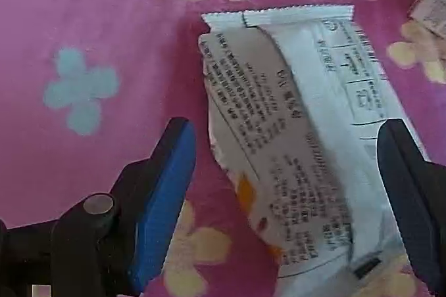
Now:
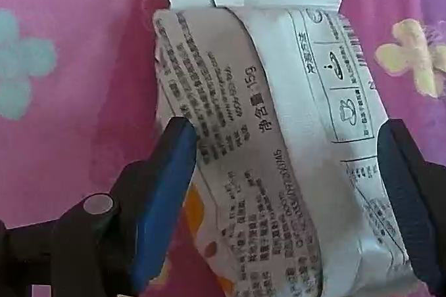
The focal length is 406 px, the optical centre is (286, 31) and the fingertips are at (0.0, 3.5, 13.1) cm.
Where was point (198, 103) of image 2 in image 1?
[242, 105]
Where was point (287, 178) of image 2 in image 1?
[318, 154]
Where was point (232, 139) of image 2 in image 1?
[271, 130]
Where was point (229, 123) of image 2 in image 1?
[268, 117]
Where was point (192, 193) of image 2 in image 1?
[242, 179]
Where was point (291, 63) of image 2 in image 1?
[313, 65]
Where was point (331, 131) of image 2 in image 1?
[351, 116]
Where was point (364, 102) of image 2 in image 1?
[377, 91]
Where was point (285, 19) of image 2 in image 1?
[305, 30]
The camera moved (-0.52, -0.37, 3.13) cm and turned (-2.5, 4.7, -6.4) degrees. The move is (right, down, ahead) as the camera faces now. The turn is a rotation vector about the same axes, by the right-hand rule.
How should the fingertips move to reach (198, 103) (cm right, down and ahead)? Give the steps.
In image 1: (242, 105)
Lens distortion: small
Corrected for the turn = (242, 105) rotated by (2.5, -4.7, 6.4) degrees = (201, 80)
Shift in y = 80 − 103 = -23 px
Pixels from centre = 80 − 31 = 49 px
Depth = (focal length × move down − pixels from centre × move ahead) ÷ shift = (406 × (-0.37) − 49 × 3.13) ÷ (-23) = (-150.22 − 153.37) ÷ (-23) = -303.59 ÷ (-23) = 13.2 cm
Right of the camera = (x − centre x) × depth ÷ focal length = (198 − 286) × 13.2 ÷ 406 = -2.9 cm
Down from the camera = (y − centre y) × depth ÷ focal length = (103 − 31) × 13.2 ÷ 406 = 2.3 cm
From the fingertips = (right, down, depth) − fingertips = (-2.9, 2.3, 13.2) − (0.0, 3.5, 13.1) = (-2.9, -1.2, 0.1) cm
Between the fingers? maybe
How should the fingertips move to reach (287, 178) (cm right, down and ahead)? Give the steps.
In image 1: (318, 154)
Lens distortion: small
Corrected for the turn = (318, 154) rotated by (2.5, -4.7, 6.4) degrees = (272, 136)
Shift in y = 136 − 178 = -42 px
Pixels from centre = 136 − 31 = 105 px
Depth = (focal length × move down − pixels from centre × move ahead) ÷ shift = (406 × (-0.37) − 105 × 3.13) ÷ (-42) = (-150.22 − 328.65) ÷ (-42) = -478.87 ÷ (-42) = 11.4 cm
Right of the camera ≈ 0.0 cm
Down from the camera ≈ 4.3 cm
From the fingertips = (right, down, depth) − fingertips = (0.0, 4.3, 11.4) − (0.0, 3.5, 13.1) = (0.0, 0.8, -1.7) cm
Between the fingers? yes
